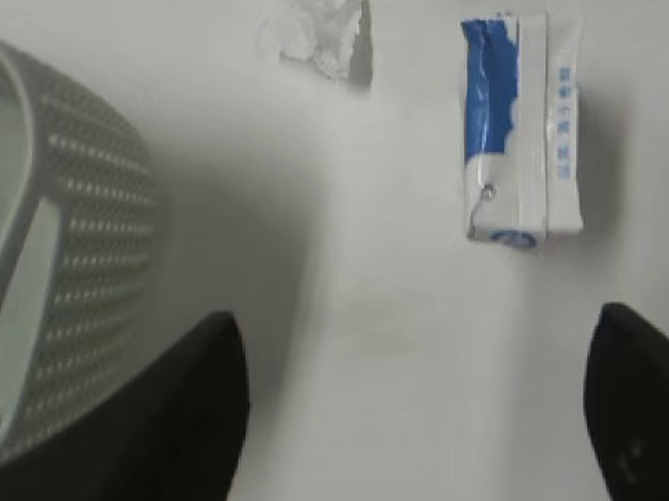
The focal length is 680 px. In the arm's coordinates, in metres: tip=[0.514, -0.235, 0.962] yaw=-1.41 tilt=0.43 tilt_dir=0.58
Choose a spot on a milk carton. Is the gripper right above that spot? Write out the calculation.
Milk carton: at (522, 129)
Spot straight below the gripper: (481, 269)
Error right in the image ≈ 0.018 m
Error up in the image ≈ 0.047 m
Image right, in the arm's axes = (cos(yaw), sin(yaw)) = (cos(-1.41), sin(-1.41)) = (0.160, -0.987)
Image up, in the arm's axes = (-sin(yaw), cos(yaw)) = (0.987, 0.160)
Move = error right * image right + error up * image up = 0.018 * (0.160, -0.987) + 0.047 * (0.987, 0.160) = (0.049, -0.010) m
Target = tip + move = (0.514, -0.235) + (0.049, -0.010) = (0.563, -0.245) m
Length of the move = sqrt(0.049^2 + (-0.010)^2) = 0.050 m
Lined up (within 0.02 m)? 0.050 >= 0.02, so no
